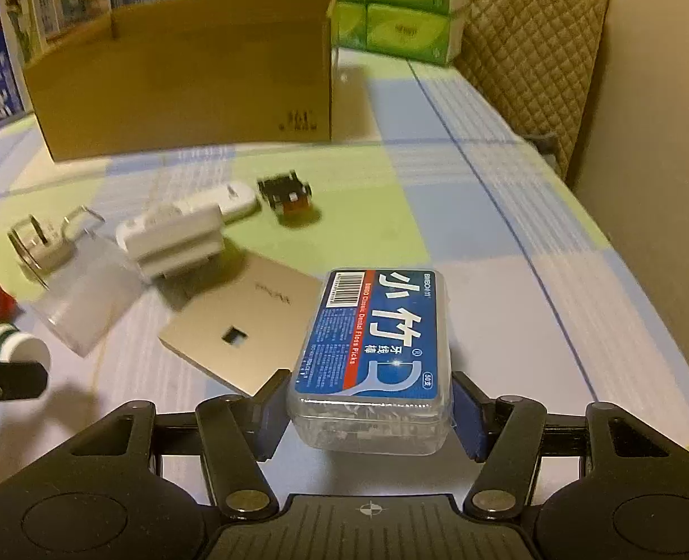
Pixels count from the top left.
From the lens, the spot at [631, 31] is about 61.4 centimetres away.
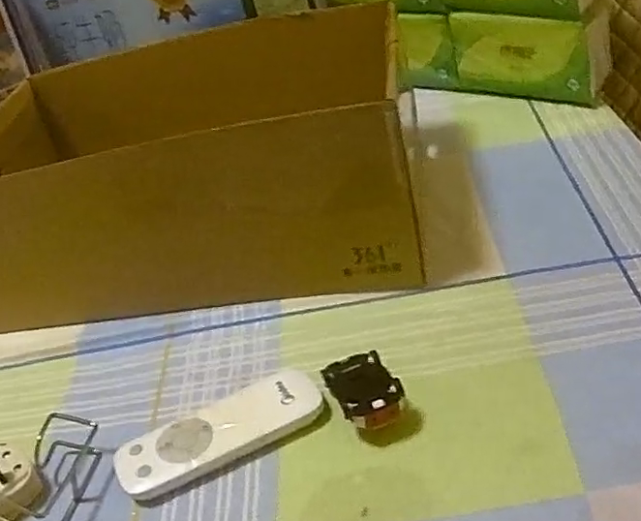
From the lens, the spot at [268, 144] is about 39.9 centimetres away.
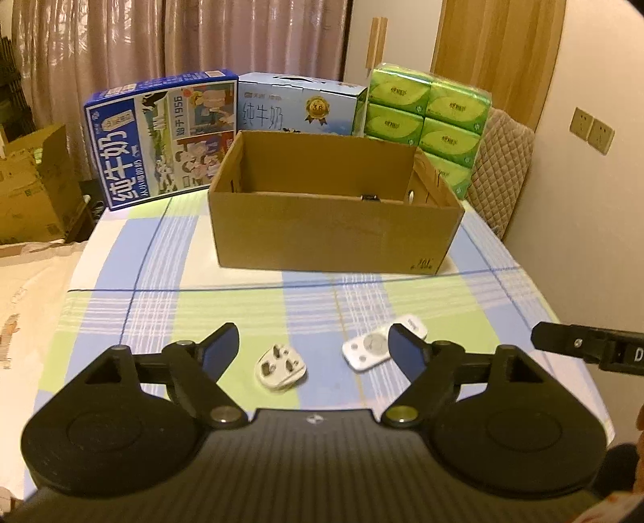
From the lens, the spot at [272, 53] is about 117.3 centimetres away.
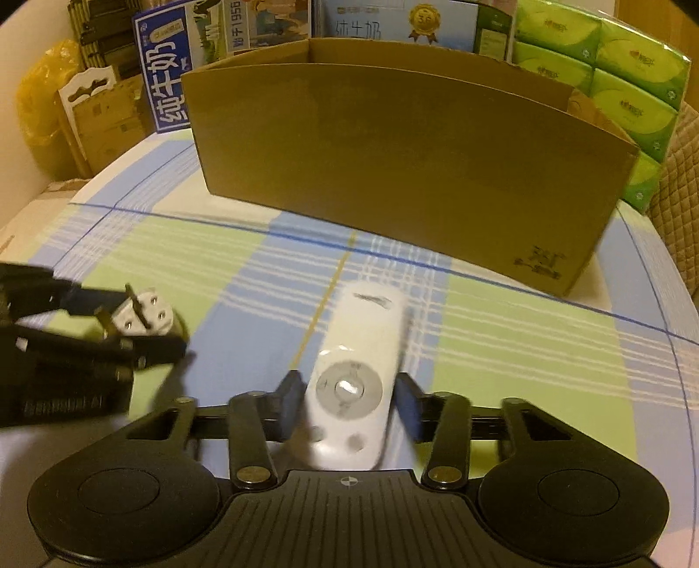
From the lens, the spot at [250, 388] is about 16.5 centimetres away.
